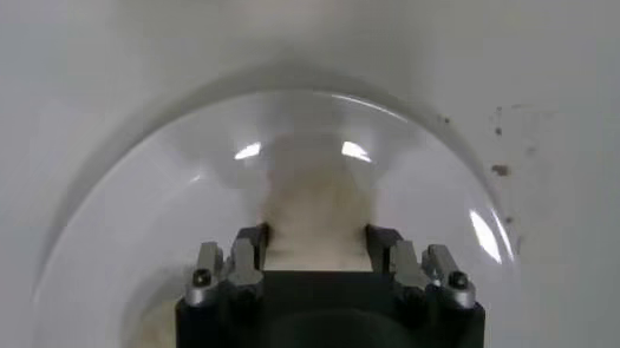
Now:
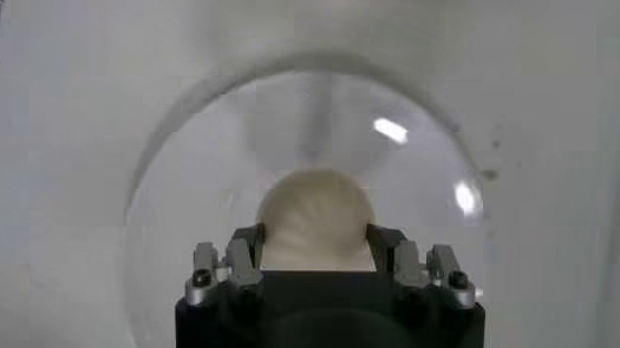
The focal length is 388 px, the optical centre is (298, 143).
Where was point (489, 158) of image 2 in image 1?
[495, 151]
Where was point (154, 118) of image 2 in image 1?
[57, 200]
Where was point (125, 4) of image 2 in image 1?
out of view
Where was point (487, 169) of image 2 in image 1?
[496, 164]
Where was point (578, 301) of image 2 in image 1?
out of view
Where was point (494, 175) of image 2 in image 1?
[505, 170]
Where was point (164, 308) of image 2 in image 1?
out of view
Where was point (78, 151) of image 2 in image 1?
out of view
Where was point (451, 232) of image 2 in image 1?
[471, 257]
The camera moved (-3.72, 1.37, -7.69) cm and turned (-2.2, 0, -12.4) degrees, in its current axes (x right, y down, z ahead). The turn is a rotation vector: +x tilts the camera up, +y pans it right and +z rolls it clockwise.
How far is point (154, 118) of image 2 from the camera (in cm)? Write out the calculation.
In image 1: (57, 200)
Lens distortion: small
With the camera's turn undone = (57, 200) rotated by (2.2, 0, 12.4) degrees = (53, 132)
Parallax in x = 53 - 154 = -101 px
Pixels from centre = 53 - 298 = -245 px
Depth = (focal length · move right - pixels from centre · move ahead) / parallax = (388 · (-3.72) - (-245) · (-7.69)) / (-101) = (-1443.36 - 1884.05) / (-101) = -3327.41 / (-101) = 32.9 cm
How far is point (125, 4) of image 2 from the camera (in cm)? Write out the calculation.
In image 1: out of view, so can't triangulate
Depth by eye ≈ 31.8 cm
